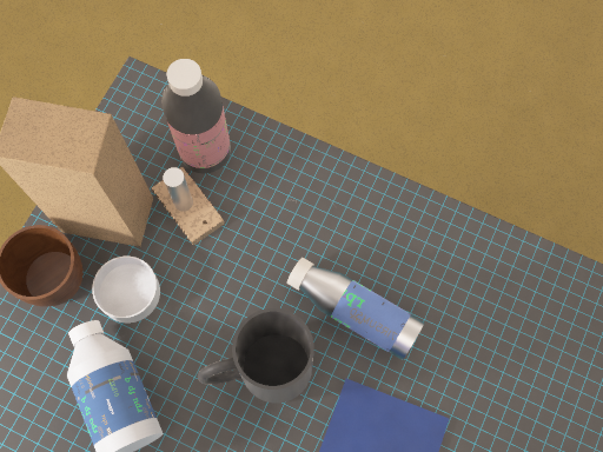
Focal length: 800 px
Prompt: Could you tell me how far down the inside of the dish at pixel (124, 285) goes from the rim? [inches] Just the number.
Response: 0.9

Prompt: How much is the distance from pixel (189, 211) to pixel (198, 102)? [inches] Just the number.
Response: 5.5

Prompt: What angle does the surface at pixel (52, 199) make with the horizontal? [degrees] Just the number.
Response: 90

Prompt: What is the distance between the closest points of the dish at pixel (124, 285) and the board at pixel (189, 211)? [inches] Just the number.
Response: 1.9

